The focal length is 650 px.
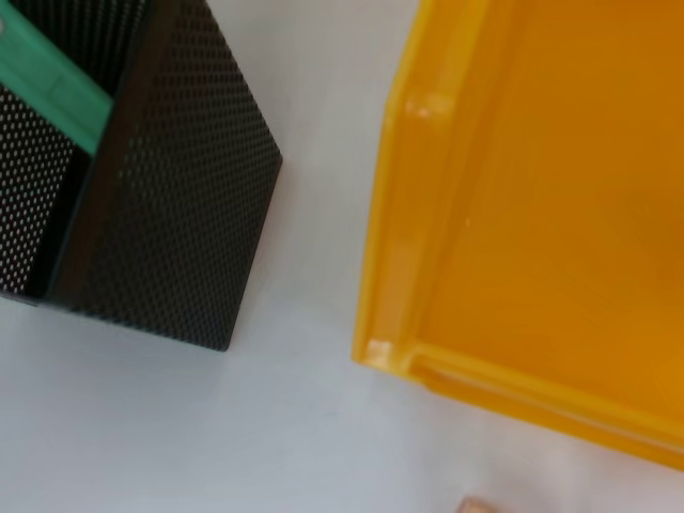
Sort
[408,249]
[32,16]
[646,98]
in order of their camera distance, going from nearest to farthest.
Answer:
1. [408,249]
2. [32,16]
3. [646,98]

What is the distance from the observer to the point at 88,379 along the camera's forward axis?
8.57 inches

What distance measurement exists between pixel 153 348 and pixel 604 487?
14.9 cm

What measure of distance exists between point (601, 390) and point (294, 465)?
0.323 feet

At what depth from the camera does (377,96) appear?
0.765ft

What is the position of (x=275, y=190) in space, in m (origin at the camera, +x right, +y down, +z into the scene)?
(-0.026, -0.024, 0.228)

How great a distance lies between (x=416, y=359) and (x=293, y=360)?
7.4cm

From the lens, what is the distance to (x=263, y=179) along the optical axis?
213mm

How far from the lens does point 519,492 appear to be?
19.8cm

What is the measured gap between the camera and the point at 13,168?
0.206 m

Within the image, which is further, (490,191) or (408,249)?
(490,191)

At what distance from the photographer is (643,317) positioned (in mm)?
206

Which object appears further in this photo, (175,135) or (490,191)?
(490,191)

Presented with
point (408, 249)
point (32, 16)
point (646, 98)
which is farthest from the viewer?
point (646, 98)

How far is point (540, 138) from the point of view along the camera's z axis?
0.223m

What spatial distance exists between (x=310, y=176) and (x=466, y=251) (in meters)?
0.060

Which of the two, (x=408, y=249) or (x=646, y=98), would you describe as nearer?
(x=408, y=249)

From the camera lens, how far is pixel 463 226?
8.57 inches

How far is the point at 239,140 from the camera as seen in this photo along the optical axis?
7.19 inches

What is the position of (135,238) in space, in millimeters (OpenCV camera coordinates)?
(-44, -4, 135)

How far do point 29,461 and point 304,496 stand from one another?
91 millimetres

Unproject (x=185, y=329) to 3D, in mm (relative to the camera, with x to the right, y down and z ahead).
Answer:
(-44, 19, 175)

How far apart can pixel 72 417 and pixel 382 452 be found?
4.04 inches
